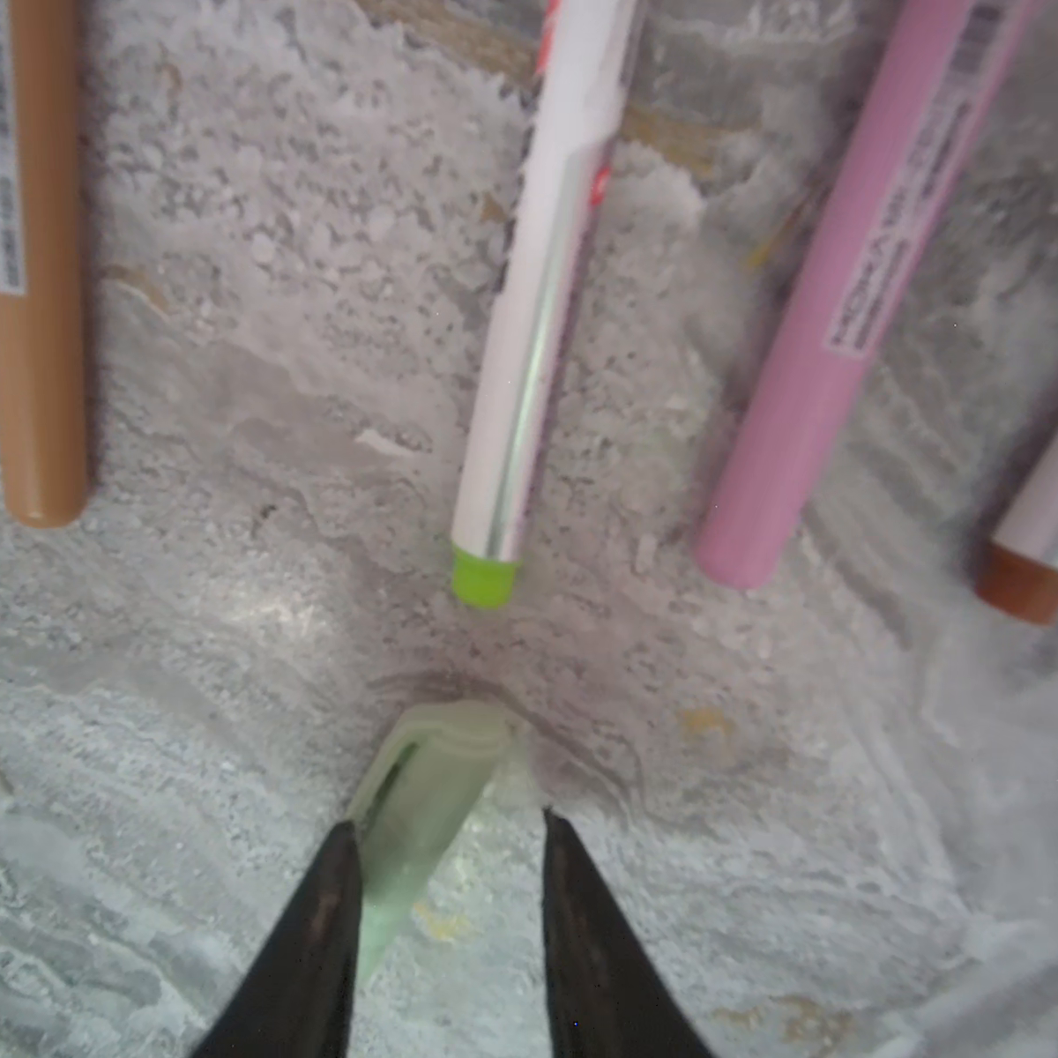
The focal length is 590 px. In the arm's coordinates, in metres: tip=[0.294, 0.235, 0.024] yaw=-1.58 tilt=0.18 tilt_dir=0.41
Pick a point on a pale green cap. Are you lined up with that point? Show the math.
Pale green cap: at (425, 805)
Going straight down, the gripper lands at: (442, 838)
Error right in the picture ≈ -0.003 m
Error up in the picture ≈ 0.006 m
Picture right, in the arm's axes = (cos(yaw), sin(yaw)) = (cos(-1.58), sin(-1.58)) = (-0.009, -1.000)
Picture up, in the arm's axes = (-sin(yaw), cos(yaw)) = (1.000, -0.009)
Move = error right × picture right + error up × picture up = -0.003 × (-0.009, -1.000) + 0.006 × (1.000, -0.009) = (0.006, 0.003) m
New position = tip + move = (0.294, 0.235) + (0.006, 0.003) = (0.300, 0.238) m
Distance to move = √(0.006² + 0.003²) = 0.007 m
Lined up (within 0.02 m)? 0.007 < 0.02, so yes
